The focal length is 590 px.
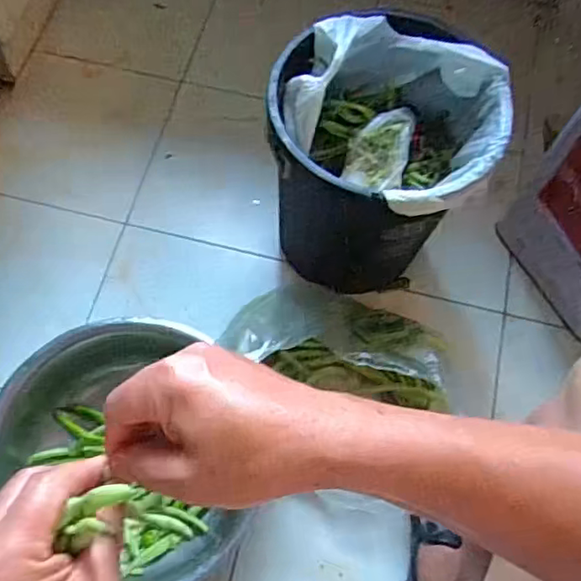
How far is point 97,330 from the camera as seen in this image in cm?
73.5

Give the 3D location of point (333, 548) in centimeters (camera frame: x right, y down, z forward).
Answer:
(5.5, 33.1, 73.8)

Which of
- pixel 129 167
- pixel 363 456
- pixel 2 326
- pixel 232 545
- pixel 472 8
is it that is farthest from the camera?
pixel 472 8

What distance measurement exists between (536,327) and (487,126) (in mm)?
315

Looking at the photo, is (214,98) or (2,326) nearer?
(2,326)

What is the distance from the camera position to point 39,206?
3.038 feet

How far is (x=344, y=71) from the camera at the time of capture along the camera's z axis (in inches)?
28.85

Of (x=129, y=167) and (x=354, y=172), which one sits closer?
(x=354, y=172)

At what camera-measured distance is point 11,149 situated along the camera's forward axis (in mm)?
946

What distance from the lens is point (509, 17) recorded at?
106.3 cm

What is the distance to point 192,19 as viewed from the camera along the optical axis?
1.093m

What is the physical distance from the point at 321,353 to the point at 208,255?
0.869 feet

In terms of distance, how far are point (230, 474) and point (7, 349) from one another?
0.709 m

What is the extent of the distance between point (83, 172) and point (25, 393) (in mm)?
411

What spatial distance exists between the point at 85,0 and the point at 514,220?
792 millimetres

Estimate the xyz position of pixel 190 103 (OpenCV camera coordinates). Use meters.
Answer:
(-0.177, -0.325, 1.045)

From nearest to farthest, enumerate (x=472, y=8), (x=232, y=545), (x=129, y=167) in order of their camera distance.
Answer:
(x=232, y=545) → (x=129, y=167) → (x=472, y=8)

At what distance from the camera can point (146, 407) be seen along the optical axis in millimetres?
296

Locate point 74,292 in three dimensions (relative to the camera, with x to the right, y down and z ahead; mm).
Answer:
(-332, 3, 884)

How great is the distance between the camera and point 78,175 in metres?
0.957

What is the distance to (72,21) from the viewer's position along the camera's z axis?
101.0 centimetres

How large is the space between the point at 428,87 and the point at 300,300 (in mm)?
310

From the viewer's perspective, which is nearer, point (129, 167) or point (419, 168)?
point (419, 168)
